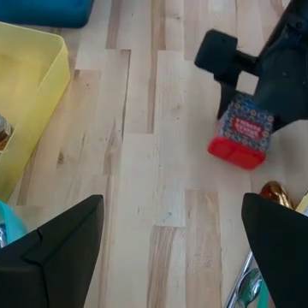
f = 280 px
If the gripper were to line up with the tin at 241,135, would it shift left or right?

Right.

